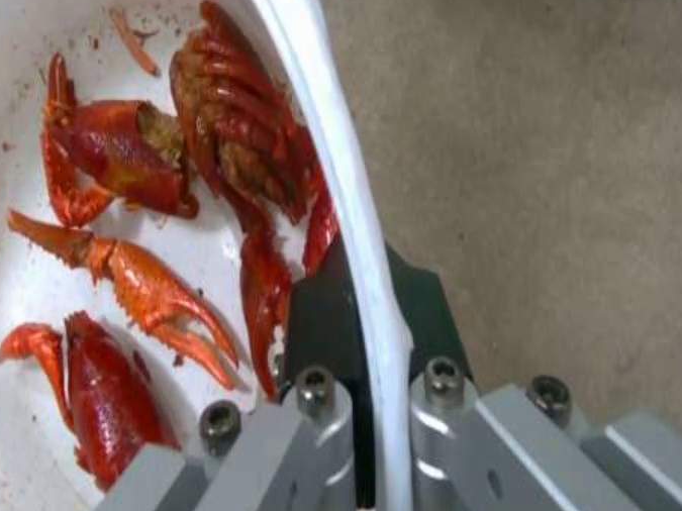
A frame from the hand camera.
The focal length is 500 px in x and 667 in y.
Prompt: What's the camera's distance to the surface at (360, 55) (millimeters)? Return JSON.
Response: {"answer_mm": 733}

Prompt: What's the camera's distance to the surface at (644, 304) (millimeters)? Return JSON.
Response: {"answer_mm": 634}

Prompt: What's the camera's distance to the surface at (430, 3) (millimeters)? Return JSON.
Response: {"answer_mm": 692}

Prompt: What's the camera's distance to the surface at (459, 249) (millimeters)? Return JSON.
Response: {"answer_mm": 706}

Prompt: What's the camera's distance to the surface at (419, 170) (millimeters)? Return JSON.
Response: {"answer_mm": 716}

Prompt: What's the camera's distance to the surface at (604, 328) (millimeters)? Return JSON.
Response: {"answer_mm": 652}

